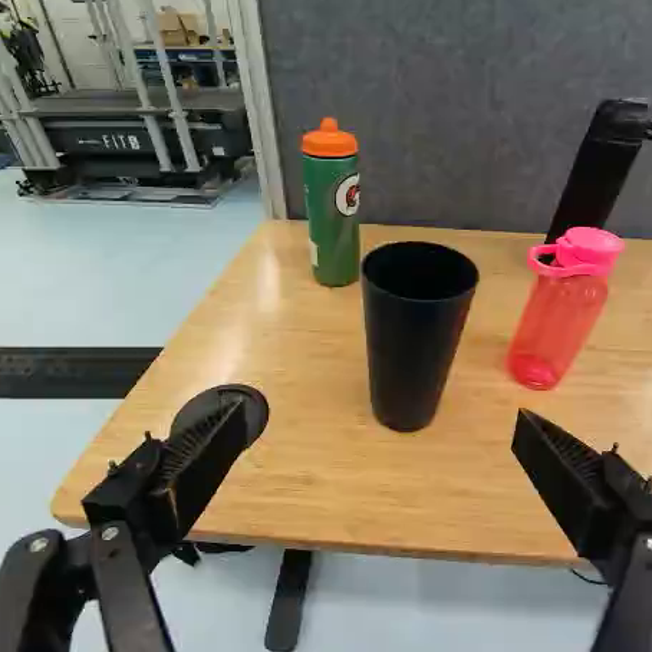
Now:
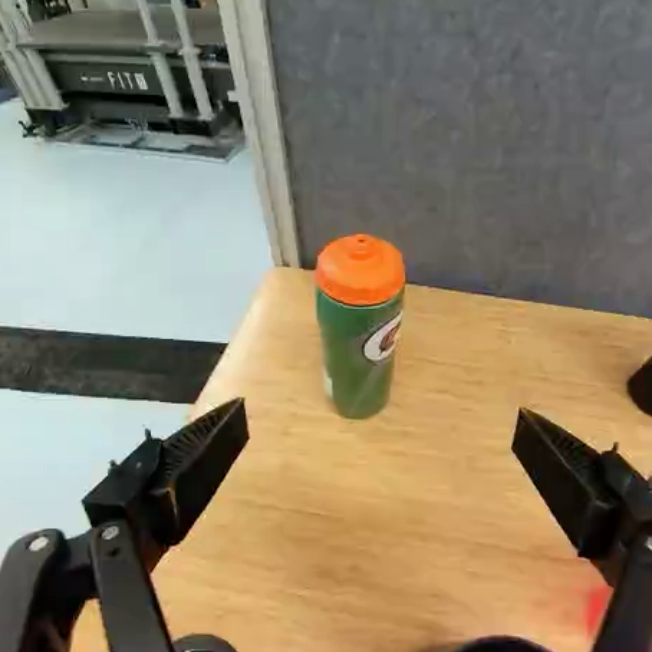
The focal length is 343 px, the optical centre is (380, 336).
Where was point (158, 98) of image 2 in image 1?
[150, 155]
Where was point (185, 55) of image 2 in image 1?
[175, 117]
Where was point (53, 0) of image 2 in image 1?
[44, 86]
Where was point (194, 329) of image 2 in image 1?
hidden
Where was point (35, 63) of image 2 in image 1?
[35, 130]
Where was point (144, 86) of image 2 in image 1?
[136, 146]
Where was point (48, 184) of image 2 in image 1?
[43, 232]
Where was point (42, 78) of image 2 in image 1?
[41, 142]
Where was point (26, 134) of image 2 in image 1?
[22, 193]
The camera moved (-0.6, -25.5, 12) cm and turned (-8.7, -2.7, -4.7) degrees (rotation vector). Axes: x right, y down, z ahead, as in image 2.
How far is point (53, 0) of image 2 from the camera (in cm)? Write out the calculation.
Same point in image 1: (44, 86)
Lens distortion: too large to triangulate
Depth by eye ≈ 420.5 cm
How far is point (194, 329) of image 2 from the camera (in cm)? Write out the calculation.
Same point in image 1: hidden, so can't triangulate
Depth by eye ≈ 136.5 cm
